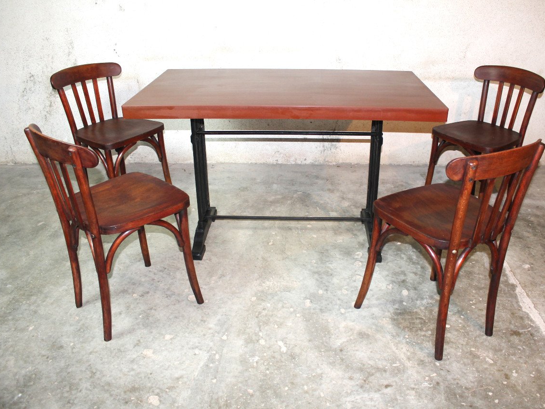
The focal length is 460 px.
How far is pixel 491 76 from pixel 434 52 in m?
0.62

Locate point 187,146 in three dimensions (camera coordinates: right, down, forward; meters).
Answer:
(-0.71, -0.49, 3.89)

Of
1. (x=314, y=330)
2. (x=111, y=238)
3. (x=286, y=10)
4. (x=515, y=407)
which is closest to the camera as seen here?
(x=515, y=407)

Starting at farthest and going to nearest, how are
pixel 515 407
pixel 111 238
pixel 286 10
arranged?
pixel 286 10
pixel 111 238
pixel 515 407

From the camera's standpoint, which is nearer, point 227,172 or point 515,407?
point 515,407

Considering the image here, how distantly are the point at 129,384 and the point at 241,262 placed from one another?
3.06ft

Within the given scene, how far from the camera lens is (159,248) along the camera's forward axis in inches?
107

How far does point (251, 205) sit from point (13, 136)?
2258mm

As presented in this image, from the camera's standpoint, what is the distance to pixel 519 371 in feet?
6.07

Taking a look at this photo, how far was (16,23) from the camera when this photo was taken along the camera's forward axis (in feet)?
11.6

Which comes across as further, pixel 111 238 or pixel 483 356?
pixel 111 238

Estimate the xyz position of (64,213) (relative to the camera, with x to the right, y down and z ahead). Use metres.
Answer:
(-0.89, 0.04, 1.98)

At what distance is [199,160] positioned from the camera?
8.66ft

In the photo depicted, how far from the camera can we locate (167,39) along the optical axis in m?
3.56

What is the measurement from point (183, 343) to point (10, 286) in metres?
1.05

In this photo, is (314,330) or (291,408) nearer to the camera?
(291,408)

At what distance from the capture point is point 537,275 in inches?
96.4

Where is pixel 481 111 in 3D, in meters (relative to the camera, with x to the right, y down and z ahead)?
(1.40, -0.63, 3.08)

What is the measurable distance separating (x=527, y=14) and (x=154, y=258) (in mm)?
3155

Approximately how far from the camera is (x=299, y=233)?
285 cm

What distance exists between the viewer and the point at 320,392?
177cm

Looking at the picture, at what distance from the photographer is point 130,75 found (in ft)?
12.0

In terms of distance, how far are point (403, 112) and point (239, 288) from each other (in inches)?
45.9
